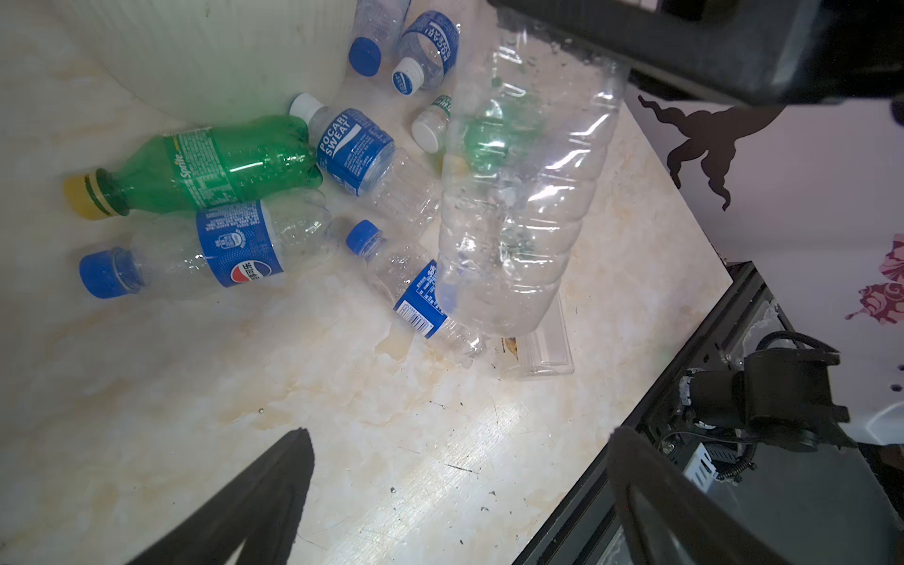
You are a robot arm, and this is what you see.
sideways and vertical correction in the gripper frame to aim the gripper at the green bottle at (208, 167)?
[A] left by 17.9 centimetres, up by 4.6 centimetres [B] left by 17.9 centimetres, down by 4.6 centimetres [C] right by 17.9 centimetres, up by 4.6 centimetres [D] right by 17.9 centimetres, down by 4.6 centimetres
[A] left by 17.9 centimetres, up by 4.6 centimetres
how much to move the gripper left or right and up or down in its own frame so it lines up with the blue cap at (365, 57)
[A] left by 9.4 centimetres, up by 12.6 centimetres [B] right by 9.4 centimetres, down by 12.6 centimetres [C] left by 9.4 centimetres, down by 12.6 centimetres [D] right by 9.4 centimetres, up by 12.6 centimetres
[A] left by 9.4 centimetres, up by 12.6 centimetres
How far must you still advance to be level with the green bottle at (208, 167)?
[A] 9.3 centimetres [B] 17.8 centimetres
[B] 17.8 centimetres
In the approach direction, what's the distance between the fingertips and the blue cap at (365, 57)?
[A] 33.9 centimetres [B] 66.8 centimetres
[A] 33.9 centimetres
